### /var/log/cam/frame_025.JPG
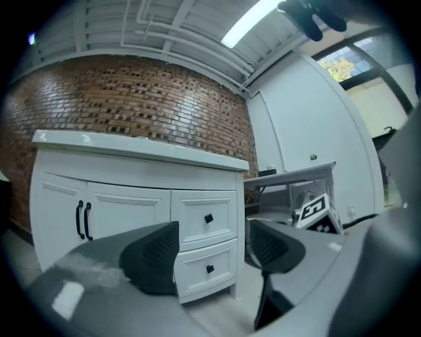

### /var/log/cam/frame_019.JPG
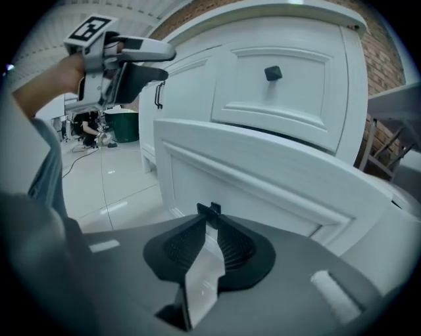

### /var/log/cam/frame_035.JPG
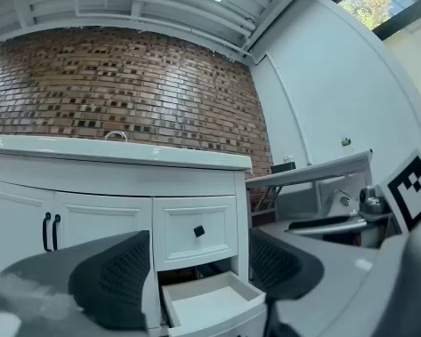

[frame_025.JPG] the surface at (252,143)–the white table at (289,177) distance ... 93.0 centimeters.
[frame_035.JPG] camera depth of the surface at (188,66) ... 110.0 centimeters.
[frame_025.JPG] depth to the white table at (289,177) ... 53.5 centimeters.
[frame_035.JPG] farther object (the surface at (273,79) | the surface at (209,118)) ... The surface at (273,79).
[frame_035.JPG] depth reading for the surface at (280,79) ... 118.2 centimeters.
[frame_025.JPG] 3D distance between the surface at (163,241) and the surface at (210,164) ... 33.1 centimeters.
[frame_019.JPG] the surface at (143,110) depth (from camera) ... 49.9 centimeters.
